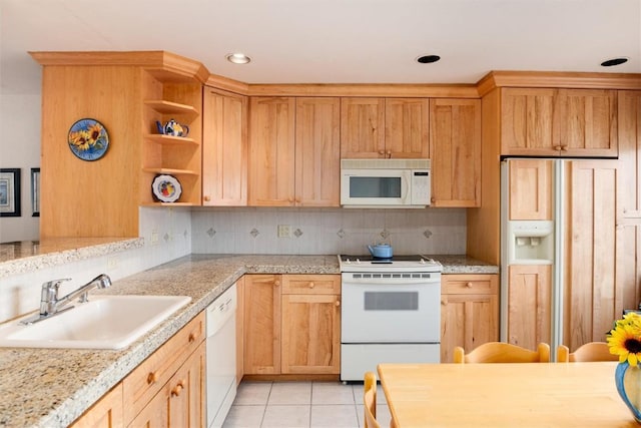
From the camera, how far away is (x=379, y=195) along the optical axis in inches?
111

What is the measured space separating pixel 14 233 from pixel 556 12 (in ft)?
13.7

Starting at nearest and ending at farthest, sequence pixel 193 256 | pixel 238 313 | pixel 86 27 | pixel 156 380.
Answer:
pixel 156 380, pixel 86 27, pixel 238 313, pixel 193 256

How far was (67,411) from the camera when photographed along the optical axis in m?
0.80

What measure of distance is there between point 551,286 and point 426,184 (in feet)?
3.72

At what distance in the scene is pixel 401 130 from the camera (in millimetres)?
2883

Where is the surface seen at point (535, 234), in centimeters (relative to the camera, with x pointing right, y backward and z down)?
(153, -249, 14)

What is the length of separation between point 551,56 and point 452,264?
155 cm

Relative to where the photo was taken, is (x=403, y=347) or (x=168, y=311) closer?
(x=168, y=311)

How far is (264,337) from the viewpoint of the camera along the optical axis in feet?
8.71

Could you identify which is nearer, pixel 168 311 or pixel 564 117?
pixel 168 311

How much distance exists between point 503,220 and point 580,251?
0.55 meters

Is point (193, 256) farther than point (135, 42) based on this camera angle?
Yes

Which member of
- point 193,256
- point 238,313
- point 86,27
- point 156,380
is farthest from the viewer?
point 193,256

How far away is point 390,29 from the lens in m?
1.94

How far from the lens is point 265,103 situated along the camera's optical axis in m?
2.89

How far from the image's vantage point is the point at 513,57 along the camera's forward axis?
2.29 meters

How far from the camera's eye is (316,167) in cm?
290

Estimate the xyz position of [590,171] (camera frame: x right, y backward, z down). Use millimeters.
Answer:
(1889, -2451, -294)

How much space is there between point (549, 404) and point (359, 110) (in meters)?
2.34

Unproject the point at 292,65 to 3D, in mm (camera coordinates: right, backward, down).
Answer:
(-194, -2463, -1042)

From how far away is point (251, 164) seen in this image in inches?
114

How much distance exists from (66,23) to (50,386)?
1892mm
